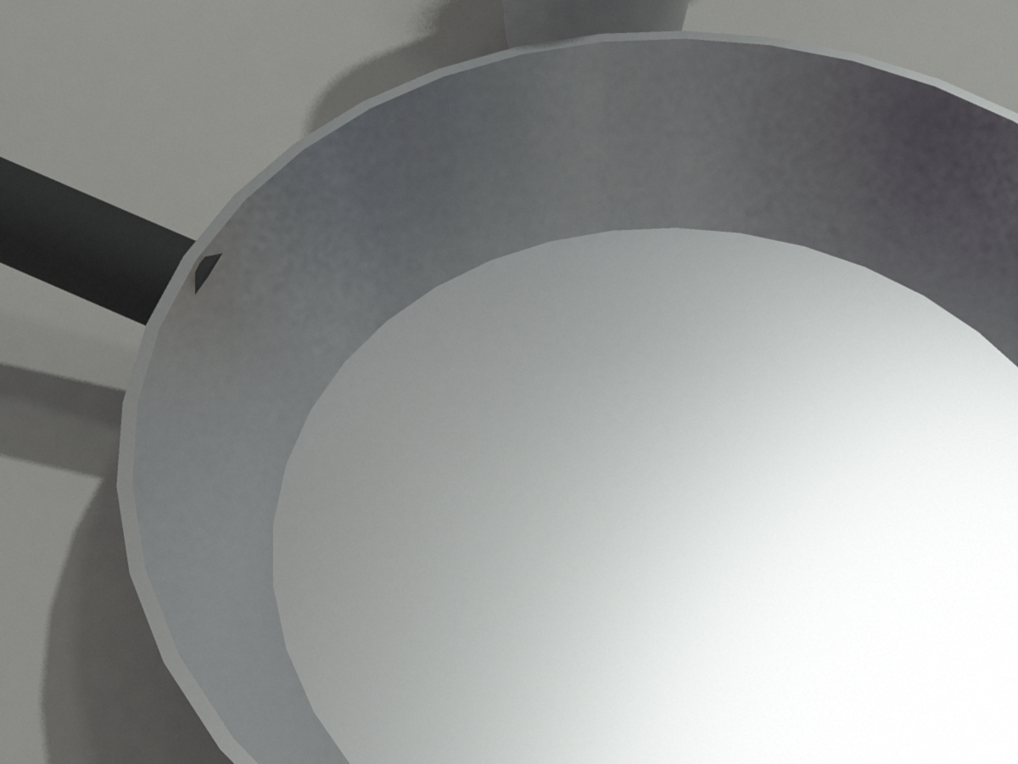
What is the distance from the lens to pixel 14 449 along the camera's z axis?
1.358 feet

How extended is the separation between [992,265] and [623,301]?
0.289 ft

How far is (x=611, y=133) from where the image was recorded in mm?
448

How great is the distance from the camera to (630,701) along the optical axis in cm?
37.0

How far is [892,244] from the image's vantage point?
44.5 centimetres

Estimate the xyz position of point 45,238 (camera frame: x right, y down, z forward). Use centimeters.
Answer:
(-10.0, -3.1, 39.2)

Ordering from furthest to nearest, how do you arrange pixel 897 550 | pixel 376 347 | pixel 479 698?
pixel 376 347
pixel 897 550
pixel 479 698

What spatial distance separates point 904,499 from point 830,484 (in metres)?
0.02

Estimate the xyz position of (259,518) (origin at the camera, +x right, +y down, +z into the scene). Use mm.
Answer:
(-54, 29, 392)

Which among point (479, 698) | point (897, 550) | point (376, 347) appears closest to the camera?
point (479, 698)

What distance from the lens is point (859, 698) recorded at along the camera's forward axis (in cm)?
37.2

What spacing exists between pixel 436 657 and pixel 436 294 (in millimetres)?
102

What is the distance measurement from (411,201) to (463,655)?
0.382 feet

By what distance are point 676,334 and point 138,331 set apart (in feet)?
0.42

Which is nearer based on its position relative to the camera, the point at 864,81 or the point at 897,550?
the point at 897,550

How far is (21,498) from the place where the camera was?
1.329ft

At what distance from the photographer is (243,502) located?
0.39 m

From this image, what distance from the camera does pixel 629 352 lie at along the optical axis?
431mm

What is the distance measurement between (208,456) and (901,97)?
0.19m

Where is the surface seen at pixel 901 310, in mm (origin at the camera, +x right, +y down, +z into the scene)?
(95, -17, 441)

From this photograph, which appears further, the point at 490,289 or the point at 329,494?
the point at 490,289

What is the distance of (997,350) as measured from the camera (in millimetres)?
433
